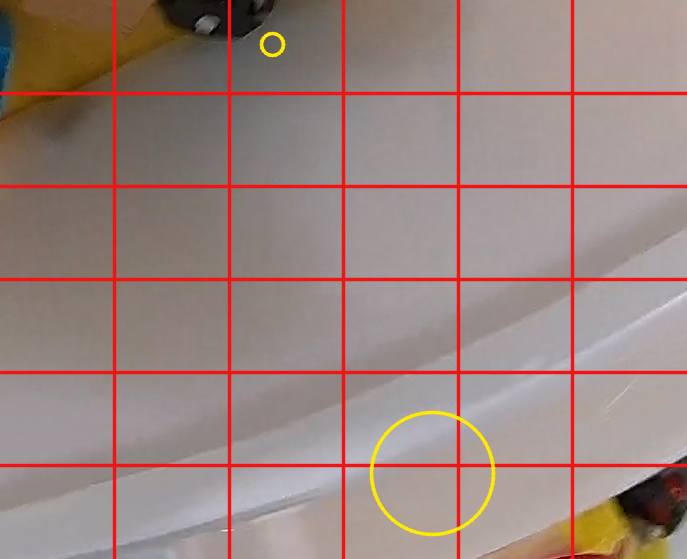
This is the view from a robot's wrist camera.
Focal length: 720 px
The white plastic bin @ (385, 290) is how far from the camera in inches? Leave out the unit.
5.0
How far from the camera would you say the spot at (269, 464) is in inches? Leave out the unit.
4.2
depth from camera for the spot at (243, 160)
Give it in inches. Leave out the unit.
6.2
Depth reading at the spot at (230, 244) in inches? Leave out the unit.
5.7
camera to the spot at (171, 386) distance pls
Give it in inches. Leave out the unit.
5.2
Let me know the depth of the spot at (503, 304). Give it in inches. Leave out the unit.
4.6
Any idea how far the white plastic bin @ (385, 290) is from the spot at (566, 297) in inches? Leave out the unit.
1.3
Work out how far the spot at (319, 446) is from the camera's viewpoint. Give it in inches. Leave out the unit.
4.2
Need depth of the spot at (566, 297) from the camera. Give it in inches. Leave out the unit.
4.1
